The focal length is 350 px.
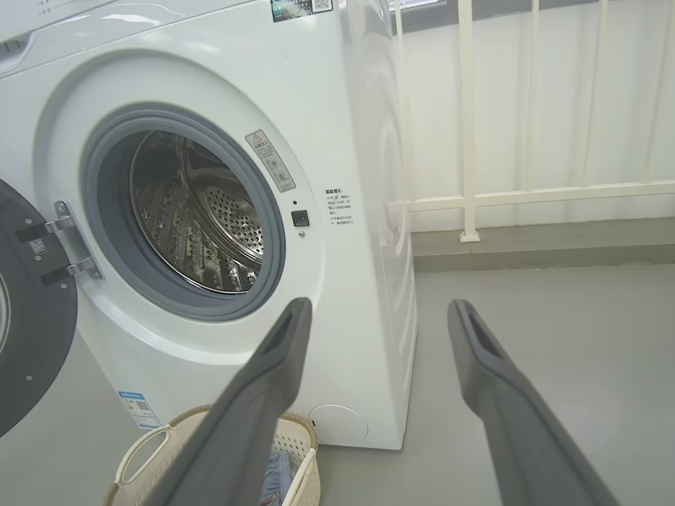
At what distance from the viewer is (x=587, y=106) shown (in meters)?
1.08

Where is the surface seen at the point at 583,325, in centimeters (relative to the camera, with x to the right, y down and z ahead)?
(64.3, 18.7, 83.8)

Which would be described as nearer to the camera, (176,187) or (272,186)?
(272,186)

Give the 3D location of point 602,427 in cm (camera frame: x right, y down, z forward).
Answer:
(48.6, 32.1, 56.4)

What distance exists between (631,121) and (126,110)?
1370mm

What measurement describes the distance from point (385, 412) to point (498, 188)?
102.9 centimetres

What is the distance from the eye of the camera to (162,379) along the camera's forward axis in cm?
67.0

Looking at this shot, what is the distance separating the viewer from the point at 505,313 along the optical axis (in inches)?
37.55

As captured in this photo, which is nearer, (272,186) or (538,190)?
(272,186)

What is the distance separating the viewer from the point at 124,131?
50.6cm

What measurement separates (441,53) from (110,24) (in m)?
1.03

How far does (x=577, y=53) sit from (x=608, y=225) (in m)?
0.61

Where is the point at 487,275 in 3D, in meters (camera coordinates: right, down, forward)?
(0.530, 0.081, 1.187)

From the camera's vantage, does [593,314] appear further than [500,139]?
No

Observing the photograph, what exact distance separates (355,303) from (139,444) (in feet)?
1.40

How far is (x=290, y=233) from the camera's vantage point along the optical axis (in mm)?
495

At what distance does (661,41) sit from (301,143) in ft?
4.08

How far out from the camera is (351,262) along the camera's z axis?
46.3 centimetres

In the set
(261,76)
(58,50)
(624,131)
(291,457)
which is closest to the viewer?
(261,76)

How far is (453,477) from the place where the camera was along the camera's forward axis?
1.788 feet

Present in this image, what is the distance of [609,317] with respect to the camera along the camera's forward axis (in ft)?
2.76

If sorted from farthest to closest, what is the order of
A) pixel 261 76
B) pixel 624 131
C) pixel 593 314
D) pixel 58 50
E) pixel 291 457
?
pixel 624 131 → pixel 593 314 → pixel 291 457 → pixel 58 50 → pixel 261 76

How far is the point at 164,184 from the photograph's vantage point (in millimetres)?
837
